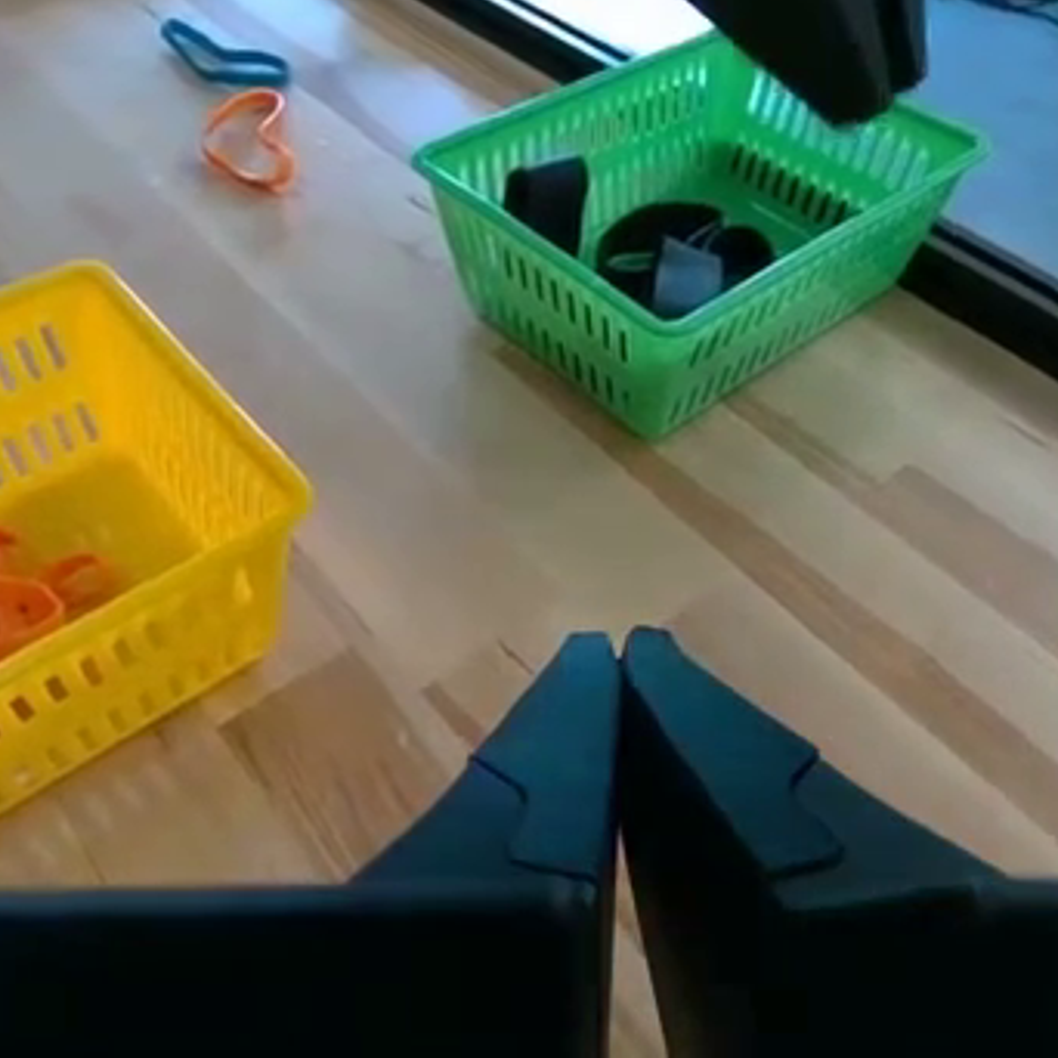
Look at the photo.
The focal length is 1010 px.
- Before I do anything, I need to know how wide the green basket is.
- I'd say 16.1 centimeters.
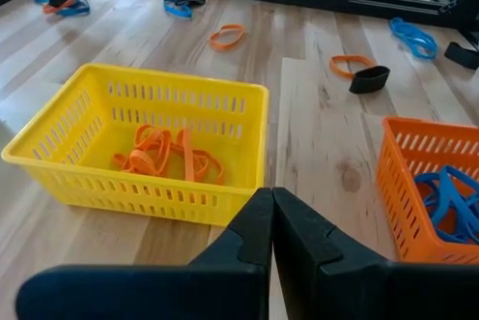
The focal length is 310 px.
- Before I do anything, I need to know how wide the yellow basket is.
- I'd say 15.0 centimeters.
